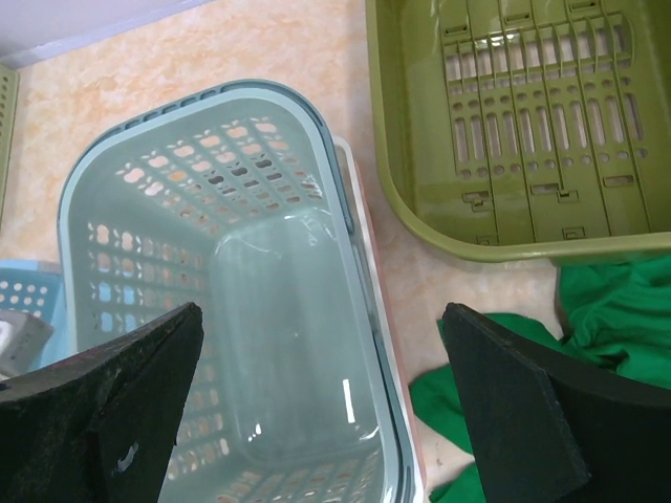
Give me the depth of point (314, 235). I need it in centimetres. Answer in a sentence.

The estimated depth of point (314, 235) from the camera is 41.2 centimetres.

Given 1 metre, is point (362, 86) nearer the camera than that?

Yes

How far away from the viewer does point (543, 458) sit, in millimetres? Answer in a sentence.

From where the picture was taken, point (543, 458) is about 82 millimetres away.

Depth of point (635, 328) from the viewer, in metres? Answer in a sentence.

Measured from the camera, point (635, 328) is 0.356 metres away.

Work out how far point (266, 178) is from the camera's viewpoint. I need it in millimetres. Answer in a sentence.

The camera is separated from point (266, 178) by 354 millimetres.

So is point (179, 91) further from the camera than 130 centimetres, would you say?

No

